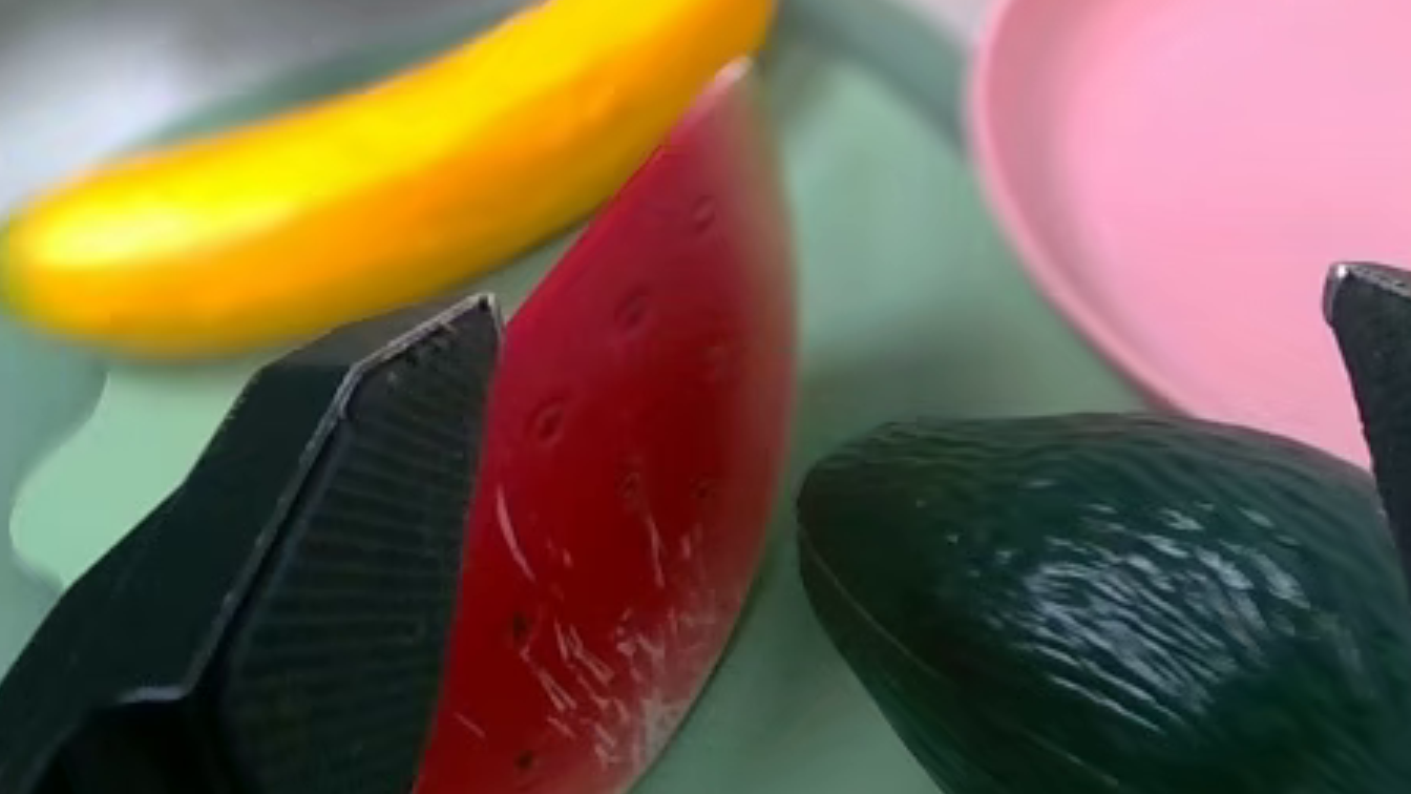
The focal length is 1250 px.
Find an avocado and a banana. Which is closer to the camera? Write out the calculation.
Avocado: at (1135, 631), depth ≈ 12.4 cm
Banana: at (300, 222), depth ≈ 21.2 cm
Comparison: 12.4 < 21.2
Closer to the camera: avocado
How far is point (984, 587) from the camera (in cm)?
13.4
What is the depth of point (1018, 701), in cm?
12.7
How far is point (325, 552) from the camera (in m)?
0.067
